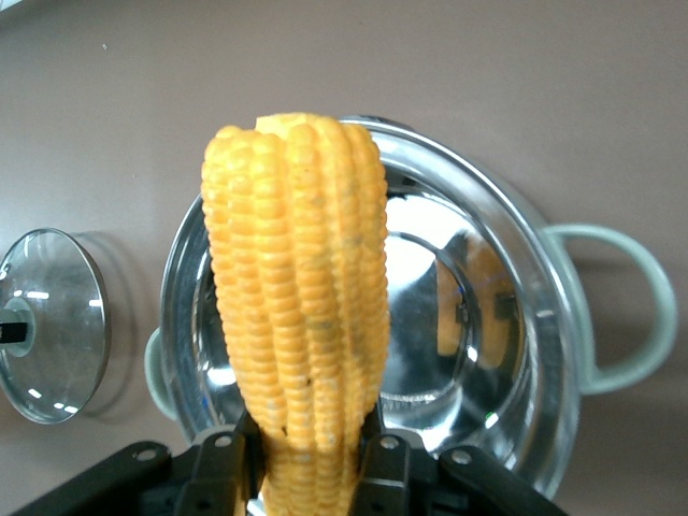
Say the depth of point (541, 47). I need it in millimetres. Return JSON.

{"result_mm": 285}

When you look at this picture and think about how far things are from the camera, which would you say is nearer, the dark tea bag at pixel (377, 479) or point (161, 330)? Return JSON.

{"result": null}

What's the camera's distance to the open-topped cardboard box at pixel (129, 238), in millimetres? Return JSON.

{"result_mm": null}

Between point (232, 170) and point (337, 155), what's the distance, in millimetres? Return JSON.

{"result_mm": 25}

